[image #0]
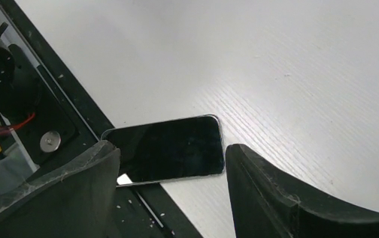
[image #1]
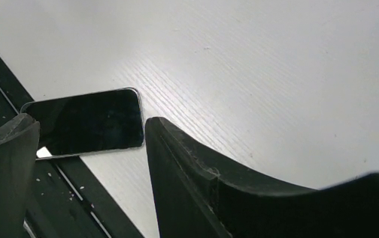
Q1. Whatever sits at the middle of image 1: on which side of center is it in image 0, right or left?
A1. Right.

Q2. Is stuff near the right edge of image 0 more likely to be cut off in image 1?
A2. No.

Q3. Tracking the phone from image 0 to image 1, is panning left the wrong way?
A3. No.

